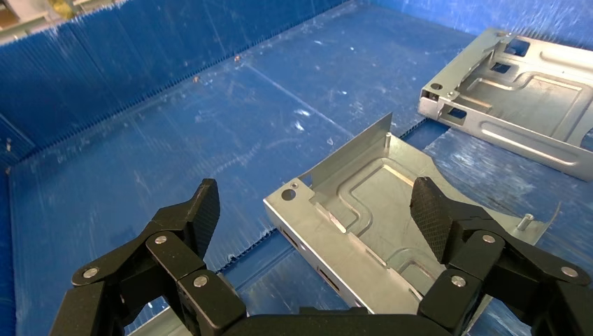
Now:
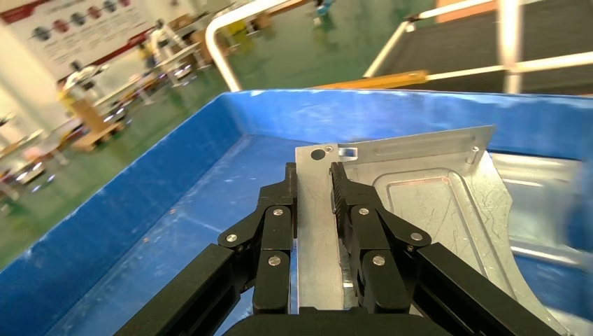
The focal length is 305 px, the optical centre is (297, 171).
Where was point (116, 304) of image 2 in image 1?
[141, 136]
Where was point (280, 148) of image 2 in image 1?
[399, 24]
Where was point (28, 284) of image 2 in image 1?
[50, 72]
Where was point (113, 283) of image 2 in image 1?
[146, 114]
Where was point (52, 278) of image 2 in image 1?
[79, 79]
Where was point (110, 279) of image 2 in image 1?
[143, 109]
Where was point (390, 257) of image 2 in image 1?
on the gripper
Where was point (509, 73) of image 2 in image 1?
out of view
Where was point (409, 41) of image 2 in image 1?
out of view
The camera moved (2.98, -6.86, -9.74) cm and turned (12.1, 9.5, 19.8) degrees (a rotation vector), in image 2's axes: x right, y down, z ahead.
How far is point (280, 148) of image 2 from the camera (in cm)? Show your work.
Same point in image 1: (399, 24)
Lens distortion: small
Corrected for the turn = (399, 24) rotated by (-12.1, -9.5, -19.8) degrees = (301, 84)
Shift in y = 84 - 148 = -64 px
Pixels from centre = 84 - 171 = -87 px
Depth = (focal length * move down - pixels from centre * move ahead) / shift = (305 * (-6.86) - (-87) * (-9.74)) / (-64) = (-2092.3 - 847.38) / (-64) = -2939.68 / (-64) = 45.9 cm
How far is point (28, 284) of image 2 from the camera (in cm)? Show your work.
Same point in image 1: (50, 72)
Lens distortion: small
Corrected for the turn = (50, 72) rotated by (-12.1, -9.5, -19.8) degrees = (-53, 239)
Shift in x = -53 - 28 = -81 px
Pixels from centre = -53 - 297 = -350 px
Depth = (focal length * move right - pixels from centre * move ahead) / shift = (305 * 2.98 - (-350) * (-9.74)) / (-81) = (908.9 - 3409) / (-81) = -2500.1 / (-81) = 30.9 cm
